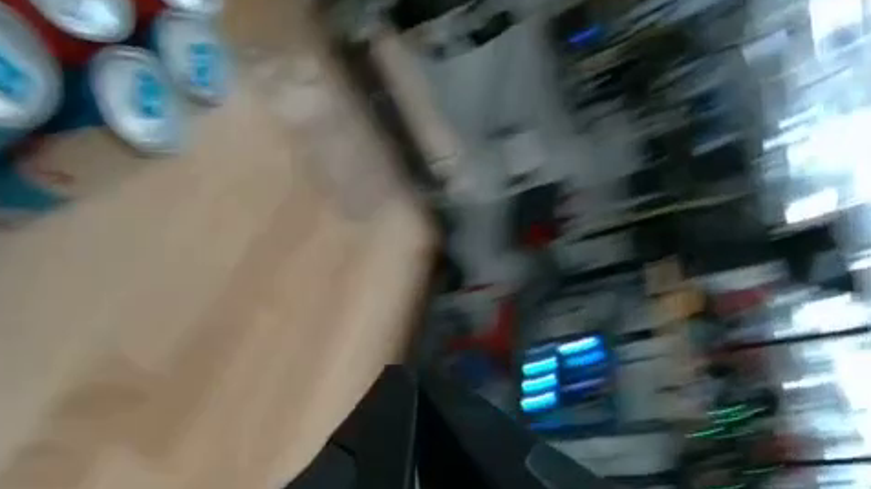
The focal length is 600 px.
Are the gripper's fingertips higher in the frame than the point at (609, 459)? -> yes
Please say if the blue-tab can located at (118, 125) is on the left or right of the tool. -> left
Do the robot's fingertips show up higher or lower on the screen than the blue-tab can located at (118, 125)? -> lower
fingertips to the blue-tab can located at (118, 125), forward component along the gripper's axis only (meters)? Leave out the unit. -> 0.176
